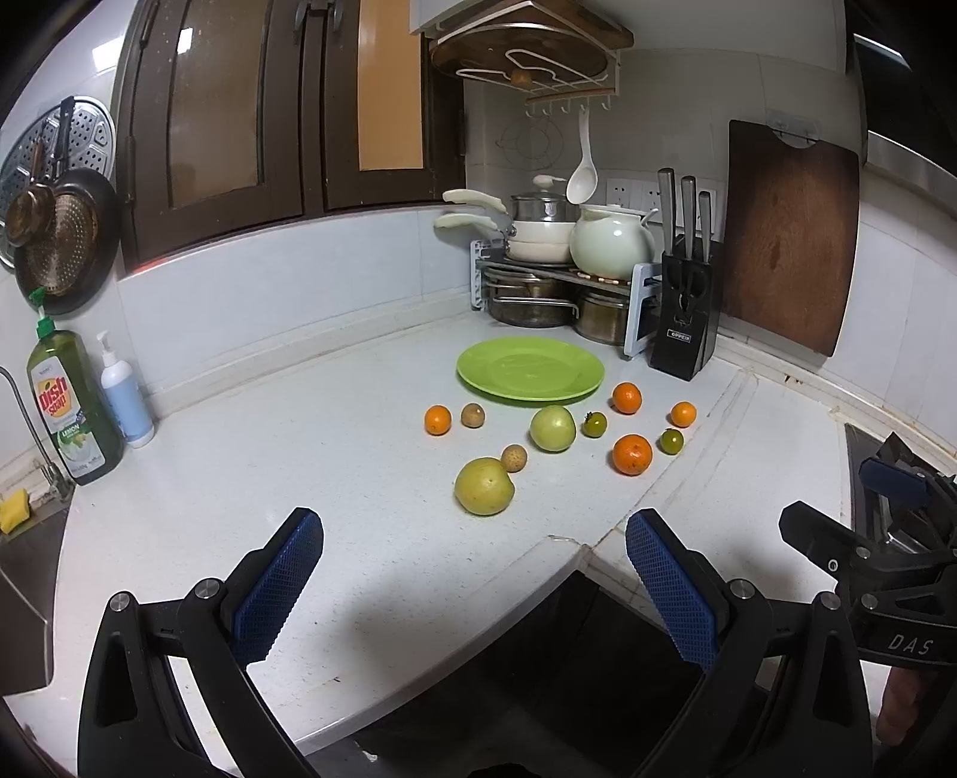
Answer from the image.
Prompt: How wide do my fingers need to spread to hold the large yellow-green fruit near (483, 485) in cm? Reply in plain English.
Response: Looks like 4.7 cm.

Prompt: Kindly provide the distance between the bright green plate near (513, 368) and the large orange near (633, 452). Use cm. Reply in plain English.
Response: The distance is about 26.7 cm.

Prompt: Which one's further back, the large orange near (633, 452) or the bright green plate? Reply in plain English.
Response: The bright green plate lies farther out.

